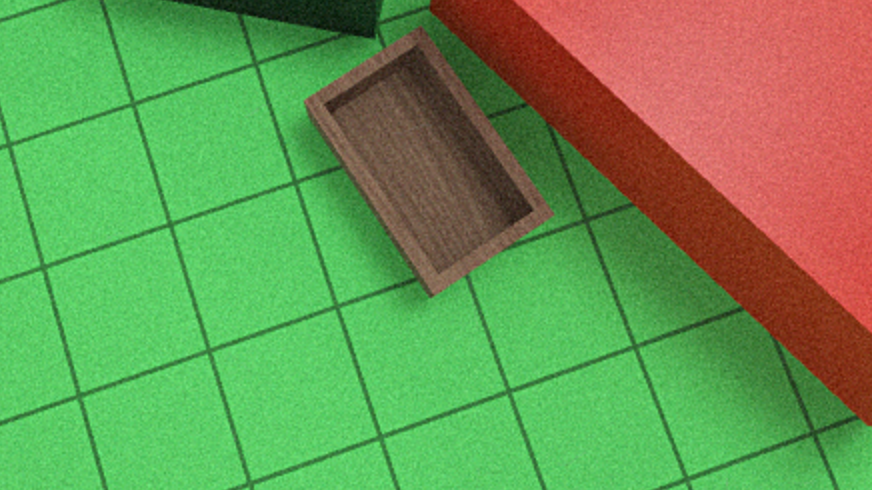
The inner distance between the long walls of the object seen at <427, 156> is 3.8 cm.
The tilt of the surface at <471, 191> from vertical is 90 degrees.
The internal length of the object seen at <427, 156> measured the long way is 6.8 cm.
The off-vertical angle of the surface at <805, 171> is 90 degrees.
